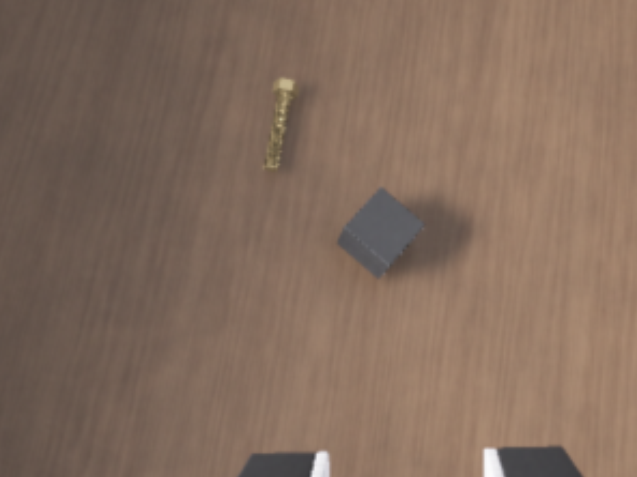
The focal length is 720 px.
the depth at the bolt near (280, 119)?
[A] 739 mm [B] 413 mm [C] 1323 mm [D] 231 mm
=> [B]
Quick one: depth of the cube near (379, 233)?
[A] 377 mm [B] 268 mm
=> [A]
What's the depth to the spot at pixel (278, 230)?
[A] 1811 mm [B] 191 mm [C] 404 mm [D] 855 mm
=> [C]
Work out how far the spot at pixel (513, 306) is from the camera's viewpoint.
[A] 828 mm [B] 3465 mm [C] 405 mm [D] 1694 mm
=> [C]
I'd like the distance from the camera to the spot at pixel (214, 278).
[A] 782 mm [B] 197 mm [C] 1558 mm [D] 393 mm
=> [D]
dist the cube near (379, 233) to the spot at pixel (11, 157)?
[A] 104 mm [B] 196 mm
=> [B]
